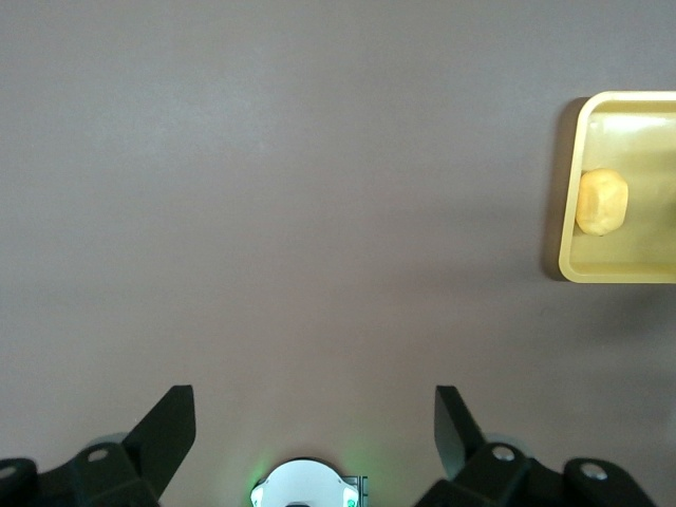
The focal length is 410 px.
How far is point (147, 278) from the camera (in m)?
0.639
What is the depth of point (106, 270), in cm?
63.8
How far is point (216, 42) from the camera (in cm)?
55.4
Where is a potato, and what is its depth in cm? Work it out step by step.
Location: (604, 189)
Endpoints: (598, 234), (606, 169)
Size in pixels = √((606 - 598)² + (234 - 169)²) = 65 px
Physical size ≈ 9.0 cm
Distance from the camera = focal length · physical size / size in pixels = 410 · 9.0 / 65 = 56.8 cm
